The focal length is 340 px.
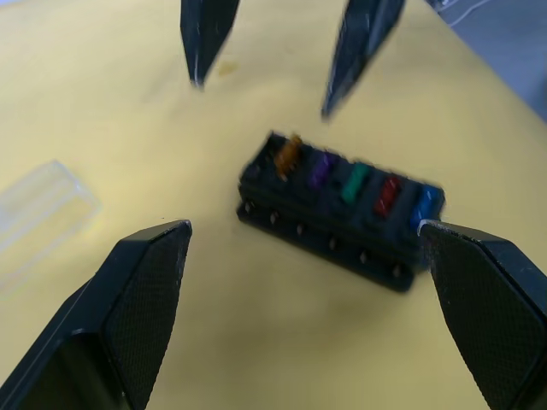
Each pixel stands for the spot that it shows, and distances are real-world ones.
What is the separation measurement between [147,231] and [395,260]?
11.1 centimetres

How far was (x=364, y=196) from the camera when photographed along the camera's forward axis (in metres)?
0.156

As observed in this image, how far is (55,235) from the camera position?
0.198m

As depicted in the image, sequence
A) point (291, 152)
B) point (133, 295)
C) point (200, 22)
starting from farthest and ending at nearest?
point (291, 152)
point (200, 22)
point (133, 295)

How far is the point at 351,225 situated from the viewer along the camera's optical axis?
151 mm

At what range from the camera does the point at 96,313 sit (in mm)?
57

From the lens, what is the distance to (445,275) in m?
0.086

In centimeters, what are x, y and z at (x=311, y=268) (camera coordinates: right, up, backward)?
(2.0, -3.3, -16.8)

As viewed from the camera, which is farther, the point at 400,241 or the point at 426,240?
the point at 400,241

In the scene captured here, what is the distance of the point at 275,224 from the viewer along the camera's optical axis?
175 millimetres

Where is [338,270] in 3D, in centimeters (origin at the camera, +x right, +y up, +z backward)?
(3.3, -3.4, -16.6)

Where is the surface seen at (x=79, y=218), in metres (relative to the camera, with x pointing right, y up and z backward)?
(-0.117, -0.010, -0.202)

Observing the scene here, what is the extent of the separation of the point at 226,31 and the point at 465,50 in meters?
0.193

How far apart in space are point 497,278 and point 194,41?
0.123 meters

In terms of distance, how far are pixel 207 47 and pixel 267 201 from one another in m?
0.076

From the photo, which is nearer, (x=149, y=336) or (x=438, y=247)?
(x=149, y=336)

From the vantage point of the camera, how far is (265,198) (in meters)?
0.169

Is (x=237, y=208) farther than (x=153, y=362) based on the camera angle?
Yes

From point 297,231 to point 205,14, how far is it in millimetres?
104

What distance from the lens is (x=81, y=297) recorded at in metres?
0.061

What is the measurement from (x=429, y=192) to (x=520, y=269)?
0.090 meters

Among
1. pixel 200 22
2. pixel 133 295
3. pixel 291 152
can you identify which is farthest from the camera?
pixel 291 152

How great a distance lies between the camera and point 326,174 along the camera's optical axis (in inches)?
6.47
